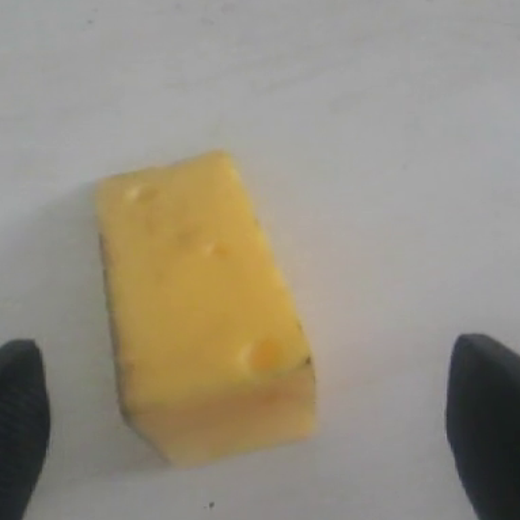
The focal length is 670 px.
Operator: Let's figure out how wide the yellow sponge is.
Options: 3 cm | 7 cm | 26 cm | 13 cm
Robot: 3 cm
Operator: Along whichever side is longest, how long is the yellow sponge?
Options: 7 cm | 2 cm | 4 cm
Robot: 7 cm
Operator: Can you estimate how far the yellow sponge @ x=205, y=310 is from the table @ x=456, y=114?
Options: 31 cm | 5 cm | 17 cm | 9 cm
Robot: 9 cm
